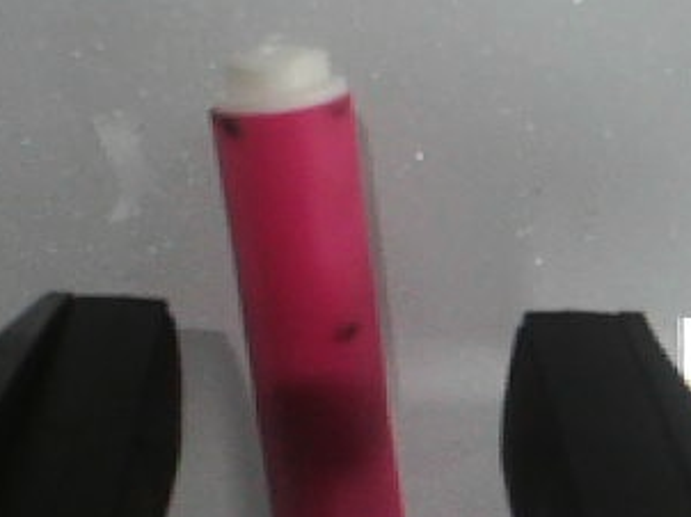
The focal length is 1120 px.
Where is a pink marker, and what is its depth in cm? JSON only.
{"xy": [287, 133], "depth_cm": 11.4}
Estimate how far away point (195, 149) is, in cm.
13.1
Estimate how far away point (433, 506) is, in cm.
13.8
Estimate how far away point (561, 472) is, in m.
0.091
